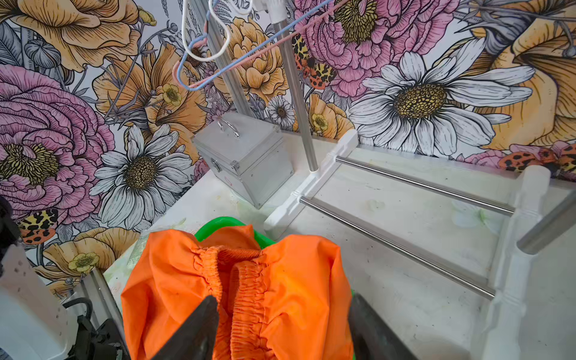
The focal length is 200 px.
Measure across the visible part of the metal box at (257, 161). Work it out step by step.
Actual size ≈ 27.1 cm
Edges: (215, 121), (282, 184)
Apparent size = √((282 − 215)² + (184 − 121)²) = 92 px
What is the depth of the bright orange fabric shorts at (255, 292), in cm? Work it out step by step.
Actual size ≈ 32.8 cm
Edges: (122, 292), (351, 292)
Apparent size = 351 − 122 = 229 px
Distance from the camera = focal length × actual size / apparent size = 200 × 32.8 / 229 = 28.6 cm
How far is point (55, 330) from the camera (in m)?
0.274
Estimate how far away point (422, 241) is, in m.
0.400
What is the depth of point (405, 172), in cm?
51.2
